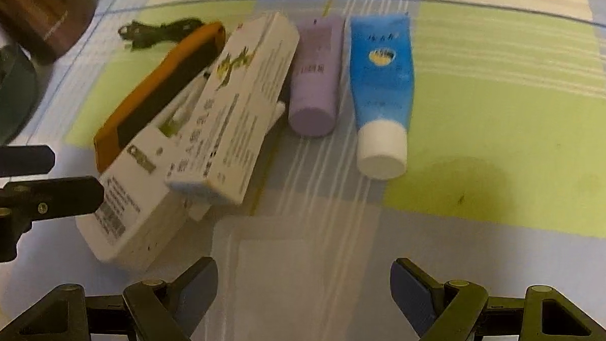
(1) I'd like to know the width of the blue tube. Use centimetres.
Solution: 3.7
(2) distance from camera to the cloth (centimetres)?
Solution: 21.6
(3) If I'm looking through this camera, how far away is the blue tube (centimetres)?
Solution: 21.6
